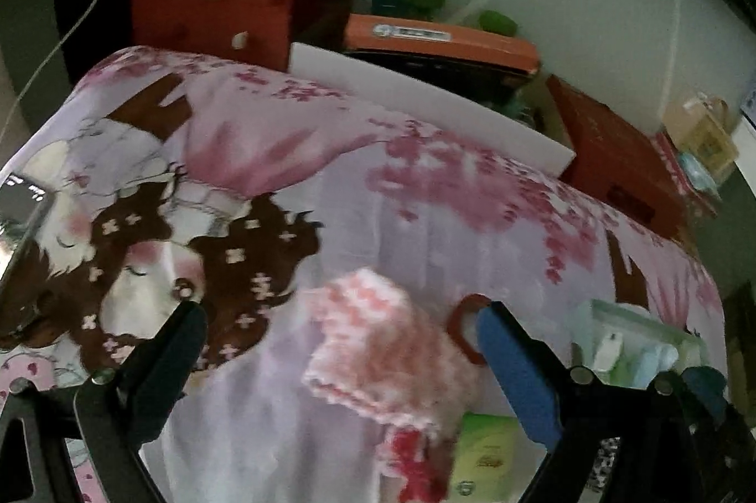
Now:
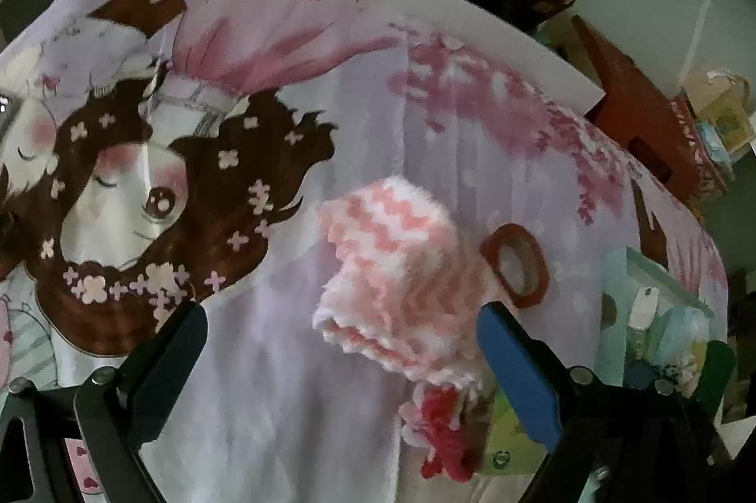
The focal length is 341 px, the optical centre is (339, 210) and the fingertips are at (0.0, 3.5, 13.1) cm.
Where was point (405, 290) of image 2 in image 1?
[369, 357]
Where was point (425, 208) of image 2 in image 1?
[386, 293]
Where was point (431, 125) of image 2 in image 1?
[404, 215]
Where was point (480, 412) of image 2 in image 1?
[446, 449]
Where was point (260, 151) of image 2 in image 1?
[261, 248]
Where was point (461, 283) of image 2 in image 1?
[421, 349]
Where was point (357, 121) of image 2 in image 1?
[339, 218]
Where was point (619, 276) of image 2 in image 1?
[585, 326]
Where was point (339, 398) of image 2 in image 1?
[328, 439]
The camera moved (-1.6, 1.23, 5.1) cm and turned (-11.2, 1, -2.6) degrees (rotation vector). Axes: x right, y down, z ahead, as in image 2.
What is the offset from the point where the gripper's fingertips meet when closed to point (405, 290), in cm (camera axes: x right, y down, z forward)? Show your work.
Same point in image 1: (369, 357)
Lens distortion: small
Corrected for the turn = (369, 357) rotated by (11.2, -1, 2.6) degrees = (357, 284)
Parallax in x = 357 - 405 = -48 px
Pixels from centre = 357 - 339 = 18 px
Depth = (focal length * move right - pixels from centre * move ahead) / parallax = (341 * (-1.6) - 18 * 5.1) / (-48) = (-545.6 - 91.8) / (-48) = -637.4 / (-48) = 13.3 cm
Right of the camera = (x - centre x) * depth / focal length = (405 - 339) * 13.3 / 341 = 2.6 cm
Down from the camera = (y - centre y) * depth / focal length = (290 - 210) * 13.3 / 341 = 3.1 cm
From the fingertips = (right, down, depth) - fingertips = (2.6, 3.1, 13.3) - (0.0, 3.5, 13.1) = (2.6, -0.4, 0.2) cm
Would the fingertips close on that exact spot? maybe
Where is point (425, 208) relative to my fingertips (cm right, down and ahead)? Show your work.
Same point in image 1: (386, 293)
Lens distortion: small
Corrected for the turn = (386, 293) rotated by (11.2, -1, 2.6) degrees = (376, 227)
Parallax in x = 376 - 425 = -49 px
Pixels from centre = 376 - 339 = 37 px
Depth = (focal length * move right - pixels from centre * move ahead) / parallax = (341 * (-1.6) - 37 * 5.1) / (-49) = (-545.6 - 188.7) / (-49) = -734.3 / (-49) = 15.0 cm
Right of the camera = (x - centre x) * depth / focal length = (425 - 339) * 15.0 / 341 = 3.8 cm
Down from the camera = (y - centre y) * depth / focal length = (208 - 210) * 15.0 / 341 = -0.1 cm
From the fingertips = (right, down, depth) - fingertips = (3.8, -0.1, 15.0) - (0.0, 3.5, 13.1) = (3.8, -3.6, 1.9) cm
Would the fingertips close on that exact spot? no
